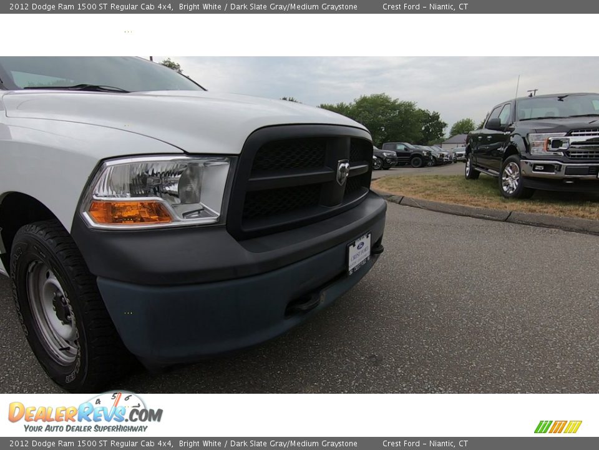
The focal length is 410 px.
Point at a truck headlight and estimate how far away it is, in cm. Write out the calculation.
Pixel: (156, 192)
Edge pixels: (82, 201), (226, 182)
Size in pixels = √((226 − 82)² + (201 − 182)²) = 145 px
True size ≈ 51.6 cm
Distance = focal length × true size / size in pixels = 410 × 51.6 / 145 = 145.9 cm
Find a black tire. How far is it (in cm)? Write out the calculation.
Pixel: (72, 305)
Edge pixels: (27, 225), (99, 389)
Size in pixels = √((99 − 27)² + (389 − 225)²) = 179 px
True size ≈ 71.2 cm
Distance = focal length × true size / size in pixels = 410 × 71.2 / 179 = 163.1 cm
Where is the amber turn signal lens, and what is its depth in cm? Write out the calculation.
Pixel: (128, 212)
Edge pixels: (89, 212), (170, 214)
Size in pixels = √((170 − 89)² + (214 − 212)²) = 81 px
True size ≈ 28.3 cm
Distance = focal length × true size / size in pixels = 410 × 28.3 / 81 = 143.2 cm
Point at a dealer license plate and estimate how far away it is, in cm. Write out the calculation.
Pixel: (359, 253)
Edge pixels: (350, 274), (369, 231)
Size in pixels = √((369 − 350)² + (274 − 231)²) = 47 px
True size ≈ 23.2 cm
Distance = focal length × true size / size in pixels = 410 × 23.2 / 47 = 202.4 cm
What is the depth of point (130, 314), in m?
1.42
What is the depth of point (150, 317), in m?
1.40
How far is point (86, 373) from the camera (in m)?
1.65
